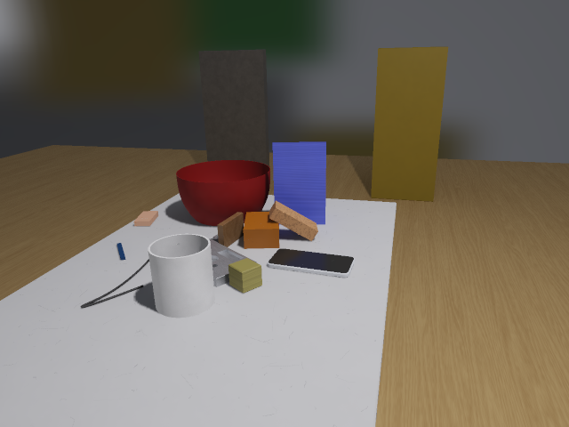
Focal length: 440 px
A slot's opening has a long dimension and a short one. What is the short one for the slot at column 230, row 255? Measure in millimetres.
around 22 millimetres
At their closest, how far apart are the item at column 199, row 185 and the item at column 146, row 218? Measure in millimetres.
around 71 millimetres
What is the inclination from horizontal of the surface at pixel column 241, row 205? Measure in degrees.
around 76 deg
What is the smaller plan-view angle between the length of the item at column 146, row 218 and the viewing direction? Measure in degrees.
around 1 deg
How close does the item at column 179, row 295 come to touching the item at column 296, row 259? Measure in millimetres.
around 124 millimetres
